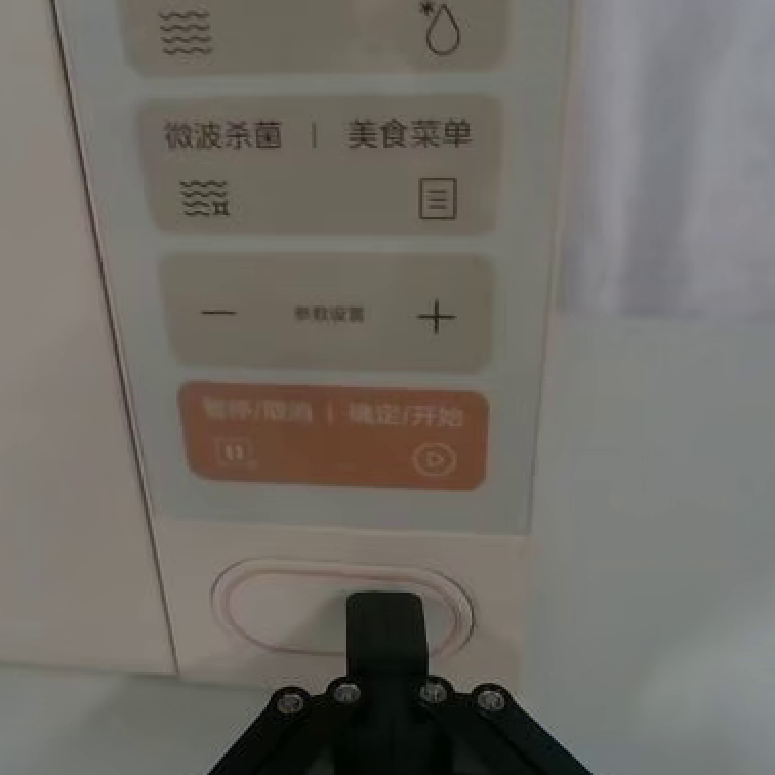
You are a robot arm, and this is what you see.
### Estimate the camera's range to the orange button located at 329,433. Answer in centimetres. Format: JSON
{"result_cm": 15.4}

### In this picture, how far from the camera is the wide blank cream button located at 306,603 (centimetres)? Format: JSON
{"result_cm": 17.6}

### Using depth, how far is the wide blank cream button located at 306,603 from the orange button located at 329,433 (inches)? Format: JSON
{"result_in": 1.8}

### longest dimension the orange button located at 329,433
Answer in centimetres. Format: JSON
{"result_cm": 5.8}

